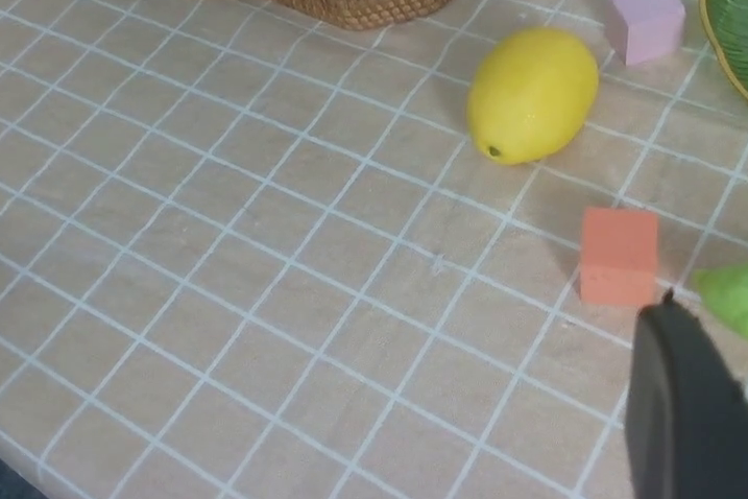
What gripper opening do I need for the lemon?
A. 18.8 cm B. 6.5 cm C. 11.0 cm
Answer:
B
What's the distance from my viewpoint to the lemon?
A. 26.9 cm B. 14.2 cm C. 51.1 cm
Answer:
C
